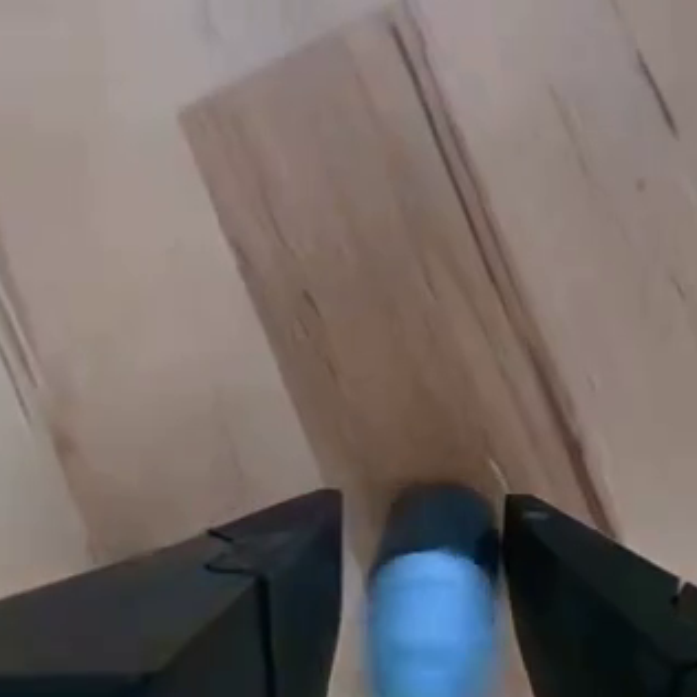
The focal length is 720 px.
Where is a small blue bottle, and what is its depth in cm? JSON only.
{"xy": [431, 607], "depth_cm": 9.1}
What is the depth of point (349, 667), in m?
0.13
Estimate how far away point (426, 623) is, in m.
0.09
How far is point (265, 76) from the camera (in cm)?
10.5
